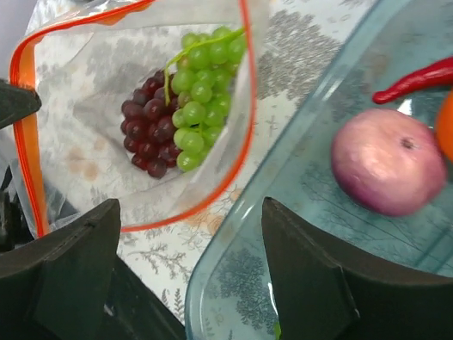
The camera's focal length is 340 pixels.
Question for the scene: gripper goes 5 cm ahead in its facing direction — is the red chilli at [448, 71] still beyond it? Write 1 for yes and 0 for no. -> 1
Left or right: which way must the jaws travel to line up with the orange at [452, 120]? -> right
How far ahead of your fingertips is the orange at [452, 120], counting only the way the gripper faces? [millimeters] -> 68 mm
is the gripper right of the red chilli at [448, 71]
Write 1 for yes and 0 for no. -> 0
